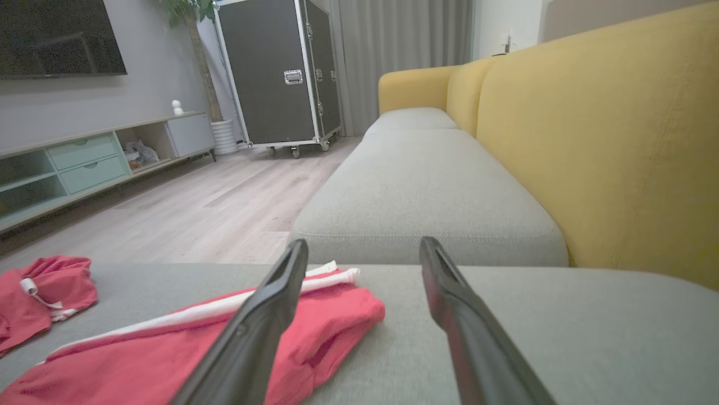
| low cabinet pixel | (84, 163) |
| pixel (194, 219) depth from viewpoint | 1.6 metres. |
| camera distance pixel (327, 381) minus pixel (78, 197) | -1.4 metres. |
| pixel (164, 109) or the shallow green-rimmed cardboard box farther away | Not visible. |
